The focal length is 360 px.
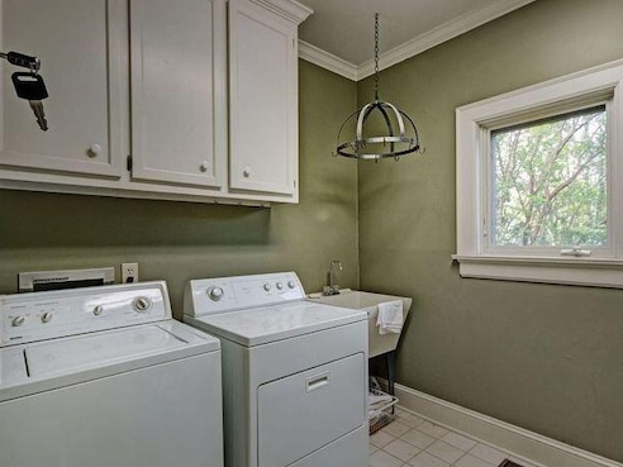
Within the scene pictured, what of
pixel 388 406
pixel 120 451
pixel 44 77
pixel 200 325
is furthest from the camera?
pixel 388 406

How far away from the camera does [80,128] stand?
147cm

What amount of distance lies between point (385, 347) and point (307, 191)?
1236 millimetres

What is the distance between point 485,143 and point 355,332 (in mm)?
1479

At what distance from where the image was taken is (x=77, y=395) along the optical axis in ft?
3.56

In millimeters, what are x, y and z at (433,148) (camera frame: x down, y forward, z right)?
(-582, 2517, 841)

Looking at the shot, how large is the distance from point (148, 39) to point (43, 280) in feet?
3.85

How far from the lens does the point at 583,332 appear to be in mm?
1880

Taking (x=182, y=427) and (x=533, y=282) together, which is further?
(x=533, y=282)

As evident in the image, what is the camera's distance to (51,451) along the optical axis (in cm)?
104

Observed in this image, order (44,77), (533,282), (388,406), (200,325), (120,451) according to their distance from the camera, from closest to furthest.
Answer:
(120,451), (44,77), (200,325), (533,282), (388,406)

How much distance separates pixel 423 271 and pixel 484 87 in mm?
1237

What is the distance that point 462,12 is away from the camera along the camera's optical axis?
2.26 metres

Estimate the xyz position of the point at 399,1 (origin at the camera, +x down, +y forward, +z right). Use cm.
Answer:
(-136, 215, 51)

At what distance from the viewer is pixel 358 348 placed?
6.08 feet

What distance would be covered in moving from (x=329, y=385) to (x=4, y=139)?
1631 mm

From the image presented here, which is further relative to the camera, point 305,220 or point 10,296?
point 305,220

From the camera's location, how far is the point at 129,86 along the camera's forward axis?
1585 mm

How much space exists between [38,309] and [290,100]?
5.35 ft

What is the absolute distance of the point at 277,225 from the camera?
2510mm

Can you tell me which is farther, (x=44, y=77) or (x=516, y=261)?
(x=516, y=261)

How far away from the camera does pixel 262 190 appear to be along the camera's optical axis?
204 cm

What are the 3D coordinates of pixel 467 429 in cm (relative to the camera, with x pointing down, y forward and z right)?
(125, 229, 99)
